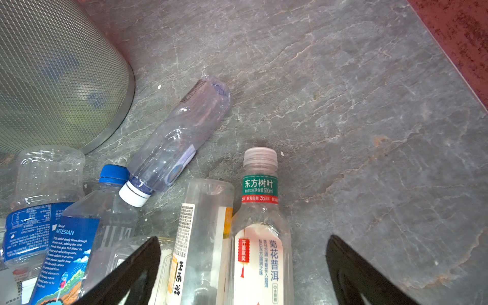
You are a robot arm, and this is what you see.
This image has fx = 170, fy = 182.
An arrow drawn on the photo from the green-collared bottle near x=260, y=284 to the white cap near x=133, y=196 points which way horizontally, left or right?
Left.

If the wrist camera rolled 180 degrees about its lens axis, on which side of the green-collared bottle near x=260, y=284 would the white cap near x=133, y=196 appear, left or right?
Right.

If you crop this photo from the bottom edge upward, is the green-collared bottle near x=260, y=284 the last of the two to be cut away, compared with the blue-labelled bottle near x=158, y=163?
No.

